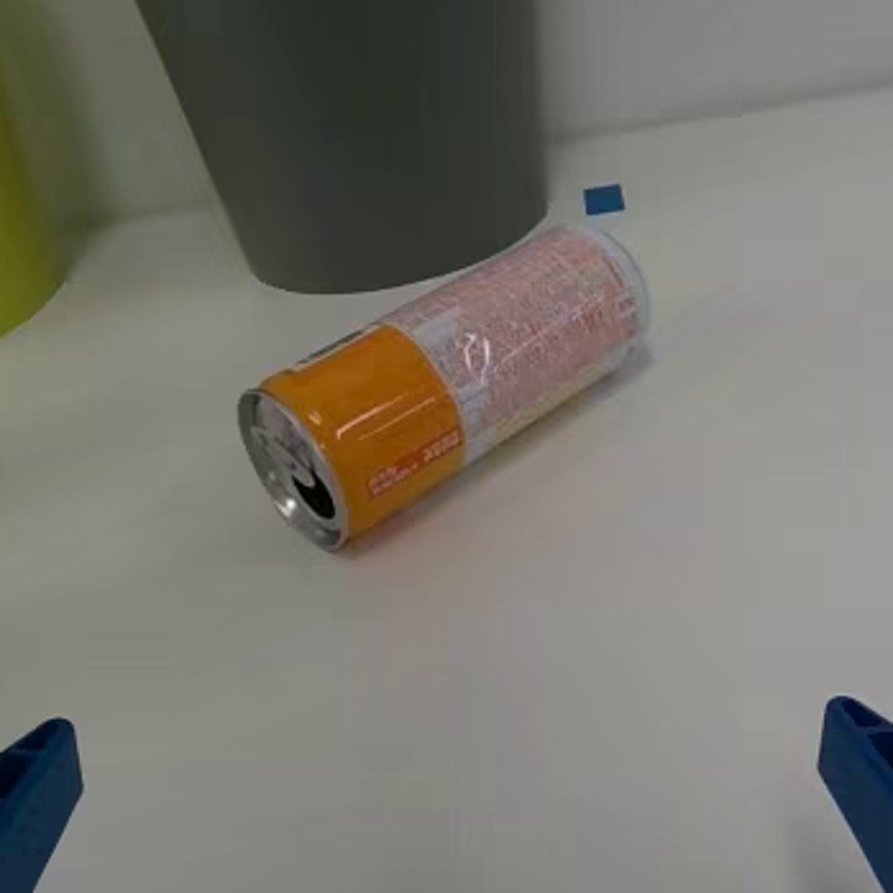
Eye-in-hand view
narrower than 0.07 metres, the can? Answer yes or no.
yes

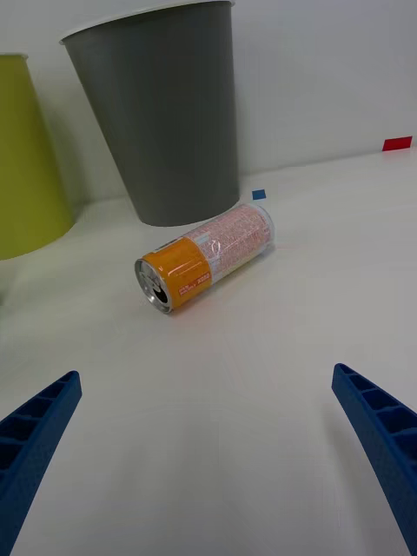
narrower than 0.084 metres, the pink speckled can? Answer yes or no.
yes

